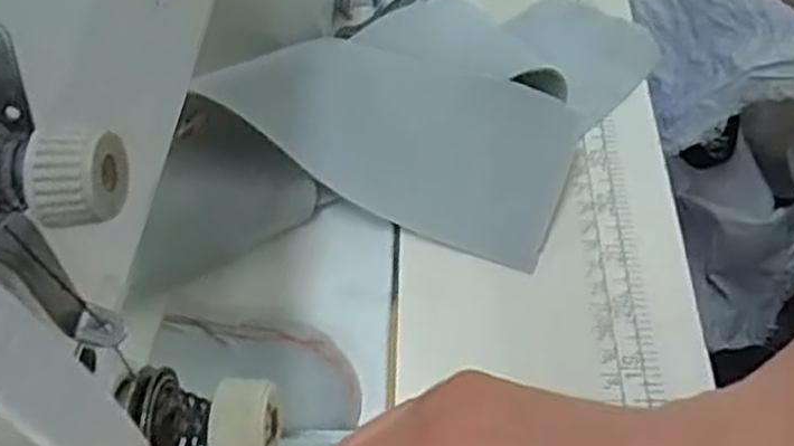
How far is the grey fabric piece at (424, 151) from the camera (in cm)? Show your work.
Opposite edges: (201, 75), (531, 269)
Real span ≈ 17.9 cm
Span in pixels = √((531 − 201)² + (269 − 75)²) = 383 px
Focal length ≈ 820 px
Depth = focal length × real span / span in pixels = 820 × 17.9 / 383 = 38.3 cm
